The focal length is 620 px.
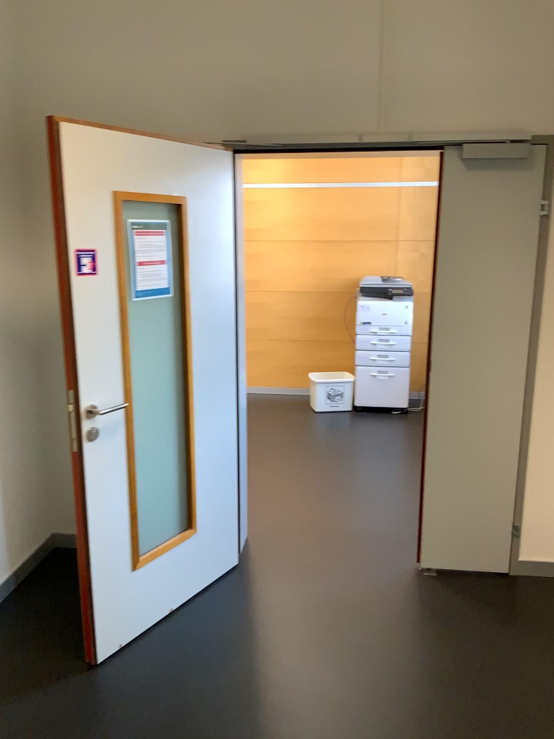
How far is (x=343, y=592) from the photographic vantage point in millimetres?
2869

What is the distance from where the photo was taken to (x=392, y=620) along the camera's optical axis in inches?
104

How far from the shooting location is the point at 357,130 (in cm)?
269

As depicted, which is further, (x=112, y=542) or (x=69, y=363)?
(x=112, y=542)

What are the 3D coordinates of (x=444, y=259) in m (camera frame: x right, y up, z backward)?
(0.75, 0.45, -2.76)

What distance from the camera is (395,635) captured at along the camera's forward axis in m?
2.55

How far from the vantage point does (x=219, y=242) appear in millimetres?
2725

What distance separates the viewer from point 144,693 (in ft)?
7.32

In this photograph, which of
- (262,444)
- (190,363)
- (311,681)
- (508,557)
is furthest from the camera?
(262,444)

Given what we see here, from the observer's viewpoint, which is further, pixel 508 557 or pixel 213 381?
pixel 508 557

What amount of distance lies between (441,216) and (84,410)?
5.67 ft

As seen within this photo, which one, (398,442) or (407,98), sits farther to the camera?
(398,442)

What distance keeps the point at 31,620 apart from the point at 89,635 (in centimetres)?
45

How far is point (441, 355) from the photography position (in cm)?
286

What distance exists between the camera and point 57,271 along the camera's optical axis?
208 cm

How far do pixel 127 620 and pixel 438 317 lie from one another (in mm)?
1873

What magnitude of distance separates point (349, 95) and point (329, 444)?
2.88m

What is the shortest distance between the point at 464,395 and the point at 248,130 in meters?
1.56

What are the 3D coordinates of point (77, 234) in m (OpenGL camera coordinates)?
(-0.66, 0.43, -2.06)

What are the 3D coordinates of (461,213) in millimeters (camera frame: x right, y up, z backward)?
(819, 650, -2713)

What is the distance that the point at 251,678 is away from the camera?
231cm

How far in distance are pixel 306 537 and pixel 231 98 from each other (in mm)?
2266

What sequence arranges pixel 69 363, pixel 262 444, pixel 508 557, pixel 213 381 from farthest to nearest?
pixel 262 444
pixel 508 557
pixel 213 381
pixel 69 363
